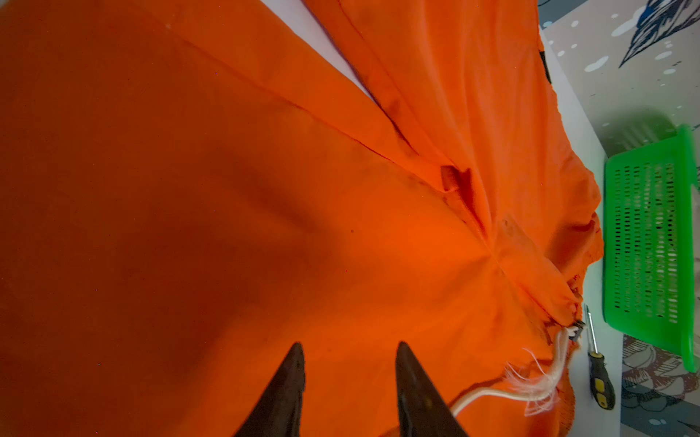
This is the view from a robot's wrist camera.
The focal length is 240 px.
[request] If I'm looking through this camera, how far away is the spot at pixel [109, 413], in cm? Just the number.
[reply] 8.6
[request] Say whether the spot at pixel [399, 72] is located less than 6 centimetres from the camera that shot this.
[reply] No.
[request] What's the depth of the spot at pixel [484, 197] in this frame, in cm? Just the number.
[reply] 18.3
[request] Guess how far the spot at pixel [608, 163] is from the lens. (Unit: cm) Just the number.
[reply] 47.6
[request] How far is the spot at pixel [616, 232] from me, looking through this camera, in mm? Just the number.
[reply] 449
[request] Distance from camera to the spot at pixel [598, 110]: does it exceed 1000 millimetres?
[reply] No.
